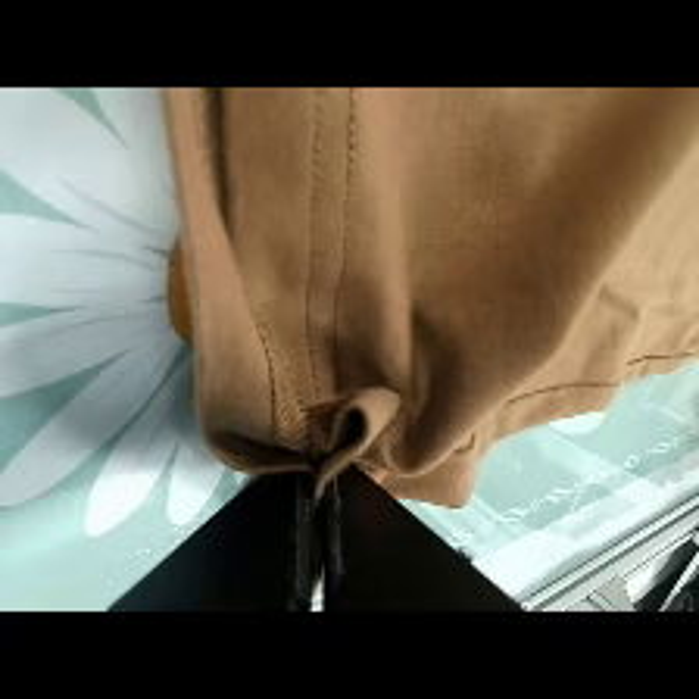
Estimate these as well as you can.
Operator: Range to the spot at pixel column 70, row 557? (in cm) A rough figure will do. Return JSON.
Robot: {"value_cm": 16}
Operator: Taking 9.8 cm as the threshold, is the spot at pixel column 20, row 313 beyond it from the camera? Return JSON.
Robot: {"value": true}
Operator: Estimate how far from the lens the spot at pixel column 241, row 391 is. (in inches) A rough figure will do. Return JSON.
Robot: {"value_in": 6}
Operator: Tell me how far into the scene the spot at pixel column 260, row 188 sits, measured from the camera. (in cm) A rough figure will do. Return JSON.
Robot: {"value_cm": 13}
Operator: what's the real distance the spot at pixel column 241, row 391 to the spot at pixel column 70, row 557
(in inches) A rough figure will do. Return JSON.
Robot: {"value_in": 2}
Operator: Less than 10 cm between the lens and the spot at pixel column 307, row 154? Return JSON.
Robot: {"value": false}
